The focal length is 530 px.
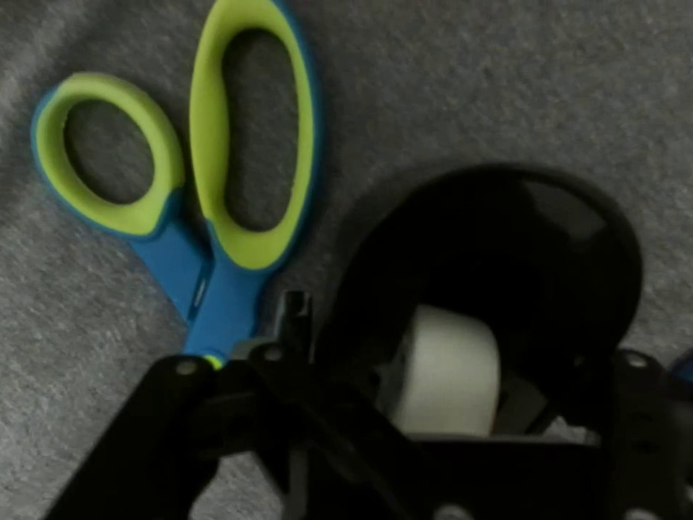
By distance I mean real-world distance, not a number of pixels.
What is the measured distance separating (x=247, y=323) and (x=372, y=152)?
67mm

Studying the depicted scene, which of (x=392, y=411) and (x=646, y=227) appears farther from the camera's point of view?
(x=646, y=227)

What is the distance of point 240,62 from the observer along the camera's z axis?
0.505ft

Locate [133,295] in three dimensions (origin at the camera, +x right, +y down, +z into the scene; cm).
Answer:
(-7.2, 1.2, 17.6)

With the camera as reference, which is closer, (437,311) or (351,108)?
(437,311)

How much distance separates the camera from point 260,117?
0.159m

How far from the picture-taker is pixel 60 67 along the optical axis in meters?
0.152

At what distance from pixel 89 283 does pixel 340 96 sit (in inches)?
4.04

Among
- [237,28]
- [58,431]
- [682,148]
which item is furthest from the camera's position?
[58,431]

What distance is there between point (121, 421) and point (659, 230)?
0.555ft

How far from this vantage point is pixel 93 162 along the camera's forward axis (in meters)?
0.161

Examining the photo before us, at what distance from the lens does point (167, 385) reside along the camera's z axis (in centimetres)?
10.5

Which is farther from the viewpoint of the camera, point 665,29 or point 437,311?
point 665,29

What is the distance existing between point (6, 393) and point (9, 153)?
0.286 feet

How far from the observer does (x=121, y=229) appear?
0.157 m

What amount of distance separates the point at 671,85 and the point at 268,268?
133mm

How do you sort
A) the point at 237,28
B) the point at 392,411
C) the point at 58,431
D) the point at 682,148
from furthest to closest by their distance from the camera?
the point at 58,431
the point at 682,148
the point at 237,28
the point at 392,411

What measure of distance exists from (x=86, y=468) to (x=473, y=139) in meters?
0.134

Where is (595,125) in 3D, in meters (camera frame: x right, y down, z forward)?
(0.076, -0.041, 0.165)

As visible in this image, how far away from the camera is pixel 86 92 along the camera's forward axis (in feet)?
0.476

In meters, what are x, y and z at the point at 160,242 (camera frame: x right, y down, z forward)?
(-0.057, -0.005, 0.160)

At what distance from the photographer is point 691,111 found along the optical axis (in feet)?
0.542

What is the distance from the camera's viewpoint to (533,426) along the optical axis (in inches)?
5.15
